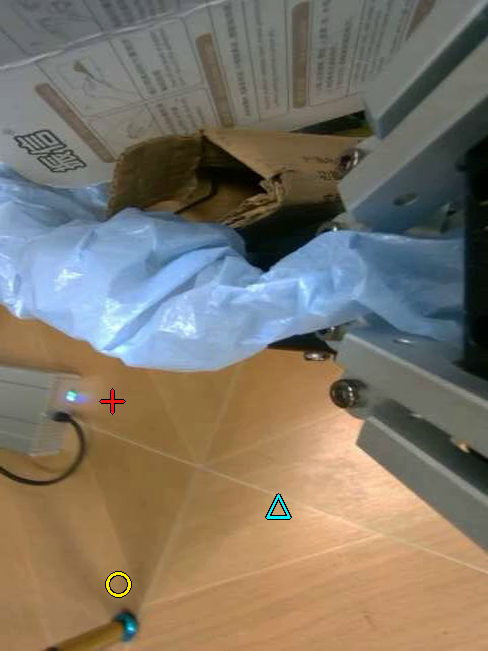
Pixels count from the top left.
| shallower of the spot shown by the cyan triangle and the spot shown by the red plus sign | the spot shown by the cyan triangle |
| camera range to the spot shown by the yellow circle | 47.4 cm |
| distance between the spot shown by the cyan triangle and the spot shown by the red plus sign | 25.1 cm |
